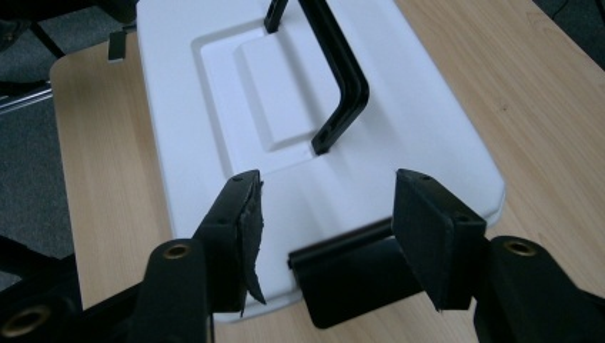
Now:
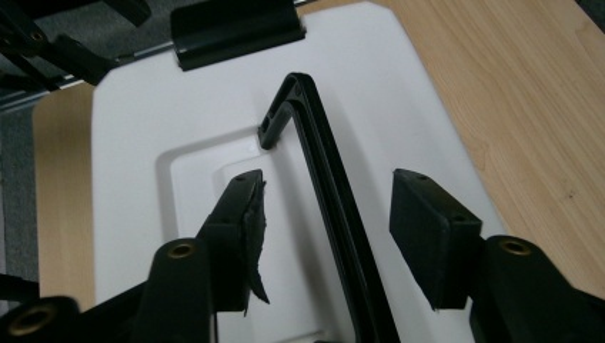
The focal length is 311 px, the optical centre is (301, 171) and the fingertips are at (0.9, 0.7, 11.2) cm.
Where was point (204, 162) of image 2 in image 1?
[225, 45]
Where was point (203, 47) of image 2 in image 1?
out of view
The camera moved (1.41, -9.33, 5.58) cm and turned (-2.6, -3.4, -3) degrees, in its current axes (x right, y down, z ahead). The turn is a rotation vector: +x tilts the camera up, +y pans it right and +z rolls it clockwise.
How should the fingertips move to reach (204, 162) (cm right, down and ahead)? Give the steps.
Same point in image 1: (225, 45)
Lens distortion: small
Corrected for the turn = (225, 45) rotated by (2.6, 3.4, 3) degrees = (250, 27)
Shift in y = 27 - 162 = -135 px
Pixels from centre = 27 - 171 = -144 px
Depth = (focal length × move down - pixels from centre × move ahead) / shift = (311 × (-9.33) - (-144) × 5.58) / (-135) = (-2901.63 - (-803.52)) / (-135) = -2098.11 / (-135) = 15.5 cm
Right of the camera = (x - centre x) × depth / focal length = (204 - 301) × 15.5 / 311 = -4.8 cm
Down from the camera = (y - centre y) × depth / focal length = (162 - 171) × 15.5 / 311 = -0.4 cm
Offset = (right, down, depth) - fingertips = (-4.8, -0.4, 15.5) - (0.9, 0.7, 11.2) = (-5.7, -1.1, 4.3) cm
Between the fingers? no
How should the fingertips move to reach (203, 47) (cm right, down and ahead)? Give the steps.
Same point in image 1: out of view, so can't triangulate
Estimated depth ≈ 16.4 cm
Right of the camera = (x - centre x) × depth / focal length = (203 - 301) × 16.4 / 311 = -5.2 cm
Down from the camera = (y - centre y) × depth / focal length = (47 - 171) × 16.4 / 311 = -6.5 cm
Offset = (right, down, depth) - fingertips = (-5.2, -6.5, 16.4) - (0.9, 0.7, 11.2) = (-6.1, -7.2, 5.2) cm
Between the fingers? no
